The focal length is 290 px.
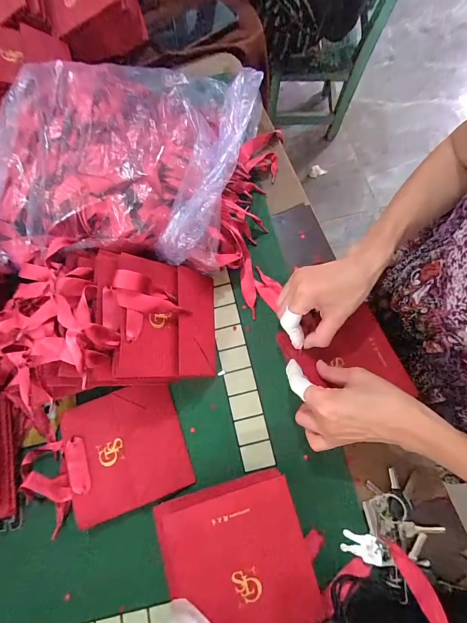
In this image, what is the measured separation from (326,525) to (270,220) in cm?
40.9

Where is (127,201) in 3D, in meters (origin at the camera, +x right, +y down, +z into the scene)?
(-0.123, -0.128, 0.342)

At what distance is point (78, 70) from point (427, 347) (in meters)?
0.578

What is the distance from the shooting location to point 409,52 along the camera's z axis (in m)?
1.104

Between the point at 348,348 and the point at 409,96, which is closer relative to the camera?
the point at 348,348

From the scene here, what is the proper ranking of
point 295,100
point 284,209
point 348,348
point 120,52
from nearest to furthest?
point 348,348 → point 284,209 → point 120,52 → point 295,100

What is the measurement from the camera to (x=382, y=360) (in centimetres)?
38.4

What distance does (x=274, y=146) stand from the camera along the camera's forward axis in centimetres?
47.5

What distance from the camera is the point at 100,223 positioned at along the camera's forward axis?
1.188ft

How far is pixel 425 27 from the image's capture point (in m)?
1.111

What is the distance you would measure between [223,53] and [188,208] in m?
0.401

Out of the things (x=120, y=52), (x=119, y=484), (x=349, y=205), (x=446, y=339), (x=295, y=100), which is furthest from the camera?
(x=295, y=100)

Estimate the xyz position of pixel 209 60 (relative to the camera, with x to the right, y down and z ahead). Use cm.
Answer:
(-4.5, -45.6, 53.4)

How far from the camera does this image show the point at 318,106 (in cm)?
106.9

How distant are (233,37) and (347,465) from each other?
74.0 centimetres

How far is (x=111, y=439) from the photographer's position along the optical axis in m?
0.374

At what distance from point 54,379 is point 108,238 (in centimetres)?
18.0

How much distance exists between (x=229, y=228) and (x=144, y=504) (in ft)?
1.186

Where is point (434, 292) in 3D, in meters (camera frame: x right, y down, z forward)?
(0.224, -0.021, 0.327)

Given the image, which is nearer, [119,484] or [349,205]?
[119,484]

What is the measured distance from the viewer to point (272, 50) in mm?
742

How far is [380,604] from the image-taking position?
305 mm

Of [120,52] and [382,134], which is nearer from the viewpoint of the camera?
[120,52]
